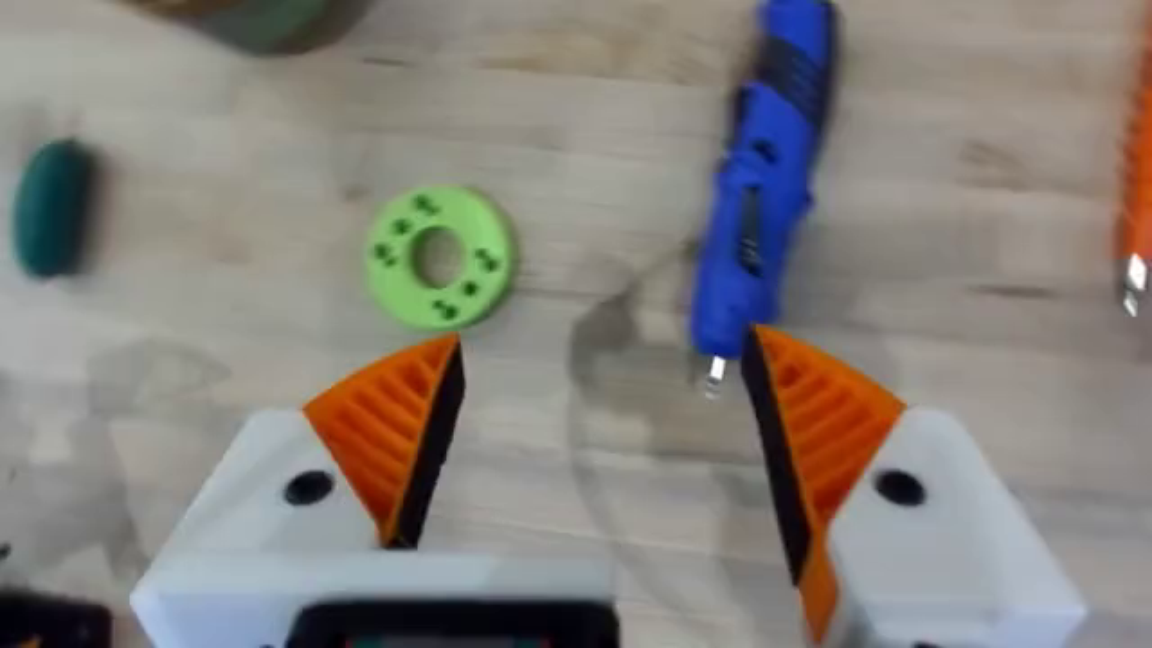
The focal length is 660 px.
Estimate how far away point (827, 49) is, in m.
0.353
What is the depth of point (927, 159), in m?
0.380
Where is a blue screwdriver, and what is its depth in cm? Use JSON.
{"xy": [762, 200], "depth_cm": 35.1}
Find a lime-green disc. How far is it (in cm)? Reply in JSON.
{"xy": [438, 308], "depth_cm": 40.1}
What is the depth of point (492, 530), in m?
0.421
